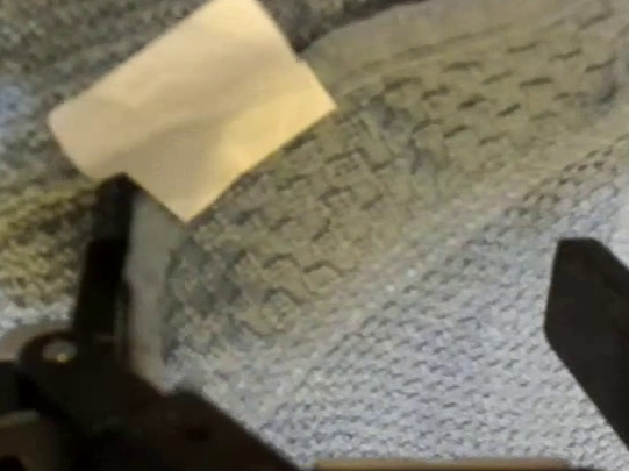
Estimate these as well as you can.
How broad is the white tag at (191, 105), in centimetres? I'd estimate 4cm.
